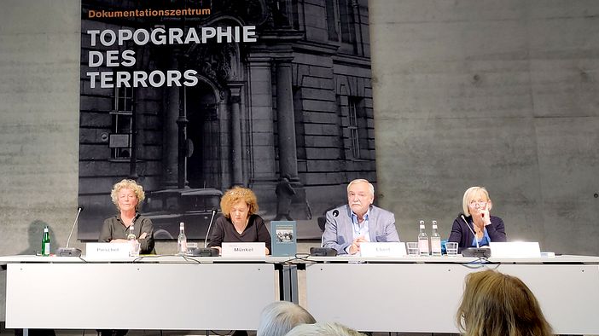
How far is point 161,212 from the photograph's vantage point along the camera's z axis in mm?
4239

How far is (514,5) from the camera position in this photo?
175 inches

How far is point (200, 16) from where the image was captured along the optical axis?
14.6 ft

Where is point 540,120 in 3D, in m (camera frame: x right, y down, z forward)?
(2.09, -0.41, 4.33)

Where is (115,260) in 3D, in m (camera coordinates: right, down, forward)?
(-0.99, 0.50, 2.73)

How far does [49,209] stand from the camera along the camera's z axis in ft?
14.4

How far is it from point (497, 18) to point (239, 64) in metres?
2.33

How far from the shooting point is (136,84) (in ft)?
14.4

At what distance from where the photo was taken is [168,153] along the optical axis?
14.1ft

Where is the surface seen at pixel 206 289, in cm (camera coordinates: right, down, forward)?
(-49, 64, 265)

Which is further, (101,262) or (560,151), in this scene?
(560,151)

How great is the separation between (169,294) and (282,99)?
2.14 m

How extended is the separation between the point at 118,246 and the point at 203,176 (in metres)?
1.54

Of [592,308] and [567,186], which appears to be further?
[567,186]

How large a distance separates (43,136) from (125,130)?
79 cm

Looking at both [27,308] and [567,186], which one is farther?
[567,186]

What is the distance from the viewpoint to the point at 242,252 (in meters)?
2.75

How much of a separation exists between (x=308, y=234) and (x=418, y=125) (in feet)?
4.43

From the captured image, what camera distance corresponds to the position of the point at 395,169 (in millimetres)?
4376

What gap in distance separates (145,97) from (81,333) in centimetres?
201

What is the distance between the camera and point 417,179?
4359mm
